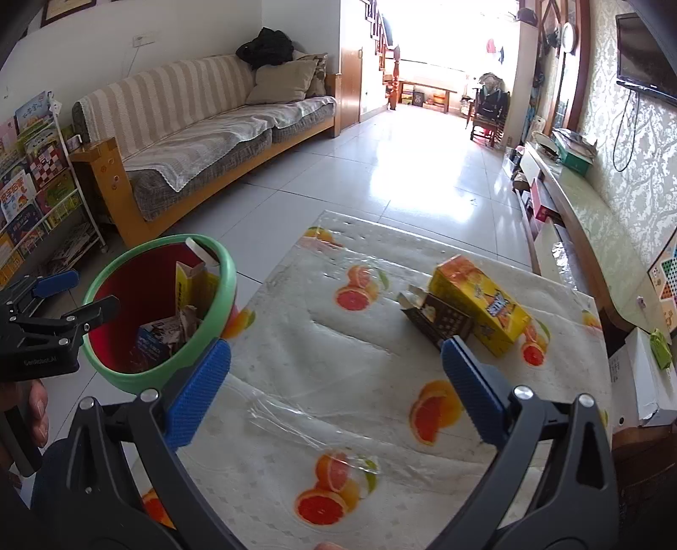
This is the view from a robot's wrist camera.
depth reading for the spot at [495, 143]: 2.34 m
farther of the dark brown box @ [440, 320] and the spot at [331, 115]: the spot at [331, 115]
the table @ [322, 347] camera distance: 0.26 m
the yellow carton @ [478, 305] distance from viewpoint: 0.25 m
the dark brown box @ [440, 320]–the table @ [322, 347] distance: 0.13 m
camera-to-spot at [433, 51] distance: 2.90 m
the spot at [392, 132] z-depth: 2.32 m
